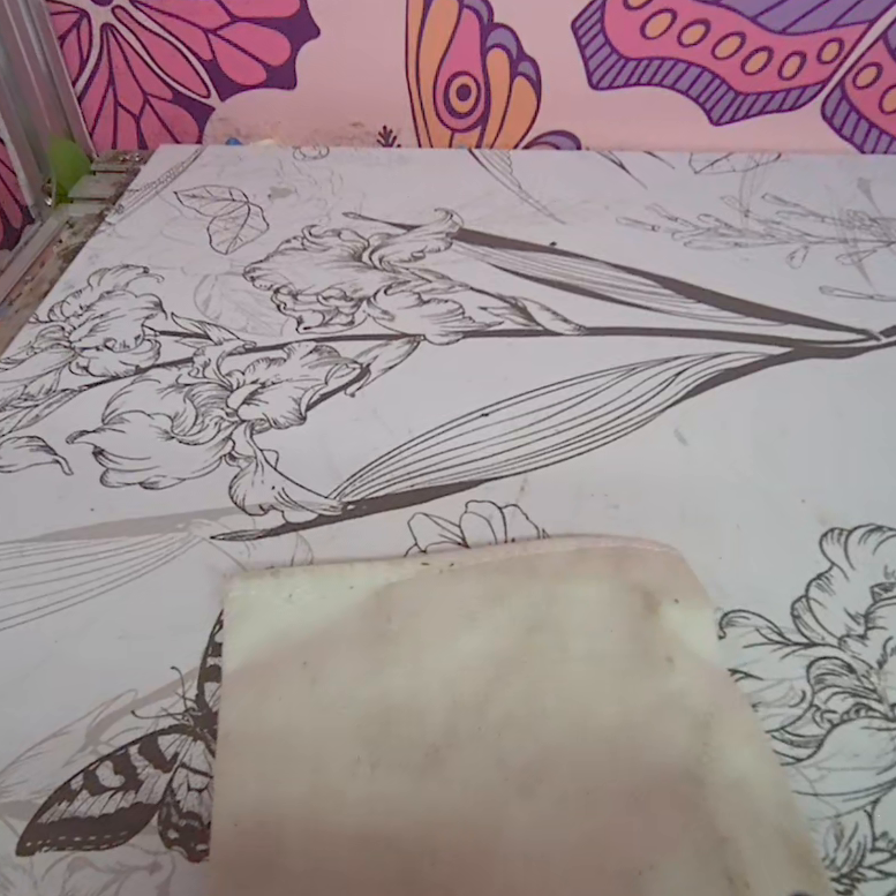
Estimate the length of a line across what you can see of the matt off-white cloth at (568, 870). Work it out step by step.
True span ≈ 12.6 cm
Edge pixels: (210, 870), (823, 870)
Span in pixels = 823 - 210 = 613 px
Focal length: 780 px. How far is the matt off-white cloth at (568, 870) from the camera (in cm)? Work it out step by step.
Depth = focal length × true span / span in pixels = 780 × 12.6 / 613 = 16.0 cm
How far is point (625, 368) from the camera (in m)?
0.274
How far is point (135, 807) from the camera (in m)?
0.185
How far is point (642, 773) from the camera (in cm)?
17.0
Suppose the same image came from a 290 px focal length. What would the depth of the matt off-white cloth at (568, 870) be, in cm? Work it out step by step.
Depth = focal length × true span / span in pixels = 290 × 12.6 / 613 = 6.0 cm
